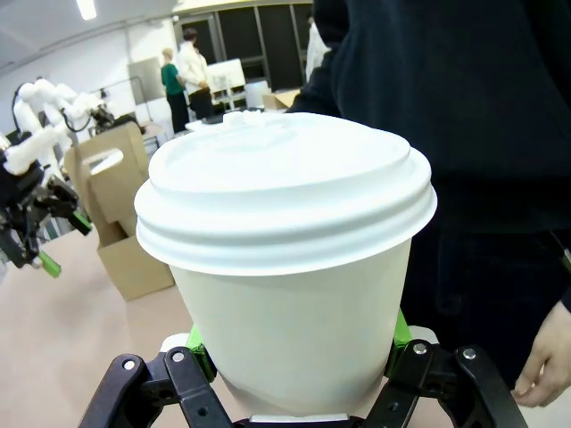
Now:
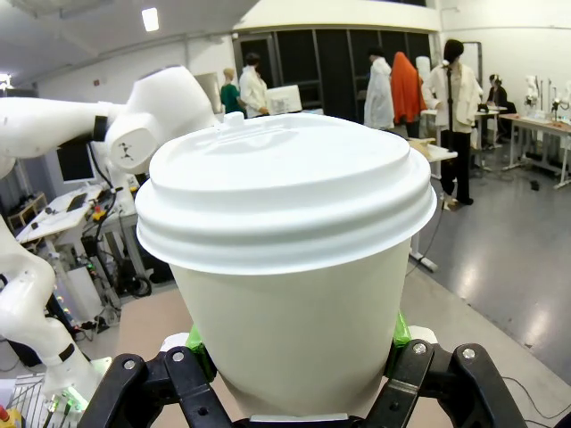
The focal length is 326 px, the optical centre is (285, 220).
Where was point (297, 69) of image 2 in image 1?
[240, 47]
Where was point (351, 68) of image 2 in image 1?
[296, 42]
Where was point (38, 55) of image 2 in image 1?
out of view
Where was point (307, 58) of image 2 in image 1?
[250, 35]
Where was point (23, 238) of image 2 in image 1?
out of view
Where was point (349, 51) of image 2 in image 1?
[293, 25]
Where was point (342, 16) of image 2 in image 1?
out of view
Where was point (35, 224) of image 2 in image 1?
out of view
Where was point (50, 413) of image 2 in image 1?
out of view
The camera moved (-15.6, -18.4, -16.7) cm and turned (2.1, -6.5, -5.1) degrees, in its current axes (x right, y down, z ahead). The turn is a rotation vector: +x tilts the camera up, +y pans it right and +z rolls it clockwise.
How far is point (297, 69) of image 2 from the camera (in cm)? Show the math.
Same point in image 1: (240, 47)
Lens distortion: too large to triangulate
Estimated depth ≈ 600.1 cm
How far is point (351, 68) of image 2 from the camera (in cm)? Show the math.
Same point in image 1: (296, 42)
Lens distortion: too large to triangulate
Estimated depth ≈ 626.8 cm
